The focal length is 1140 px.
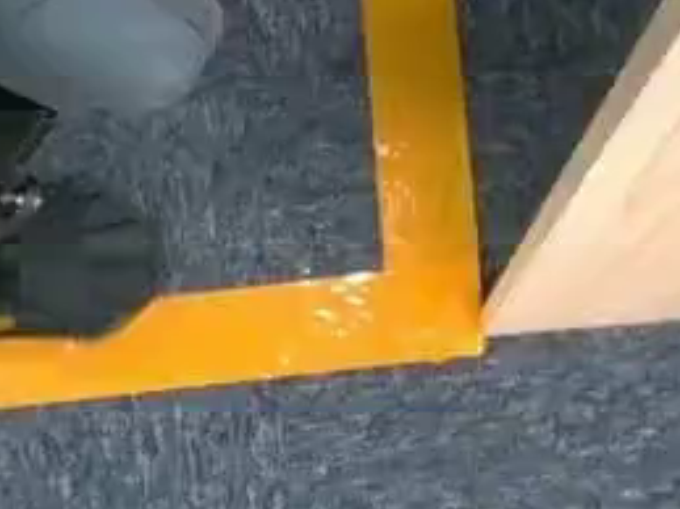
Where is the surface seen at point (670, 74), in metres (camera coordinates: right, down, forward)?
(0.096, -0.052, 0.349)

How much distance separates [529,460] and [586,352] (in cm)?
7.8

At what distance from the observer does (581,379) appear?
0.73 m

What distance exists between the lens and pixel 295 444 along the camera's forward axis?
71.6cm

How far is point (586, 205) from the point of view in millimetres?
475

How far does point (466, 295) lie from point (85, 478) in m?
0.27

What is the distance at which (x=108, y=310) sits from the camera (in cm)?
72.3

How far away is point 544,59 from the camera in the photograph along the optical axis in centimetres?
78.7

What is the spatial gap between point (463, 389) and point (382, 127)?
18.2 centimetres

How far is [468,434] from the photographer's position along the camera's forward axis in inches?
28.30

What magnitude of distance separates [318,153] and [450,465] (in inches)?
8.74

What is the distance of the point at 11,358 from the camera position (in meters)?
0.73

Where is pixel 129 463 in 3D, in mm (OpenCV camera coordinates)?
(-136, 134, 713)

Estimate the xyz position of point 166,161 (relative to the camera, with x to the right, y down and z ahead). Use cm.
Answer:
(-11.8, -6.2, 76.3)

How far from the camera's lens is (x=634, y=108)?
14.76 inches

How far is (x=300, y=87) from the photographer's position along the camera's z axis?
77.8 centimetres
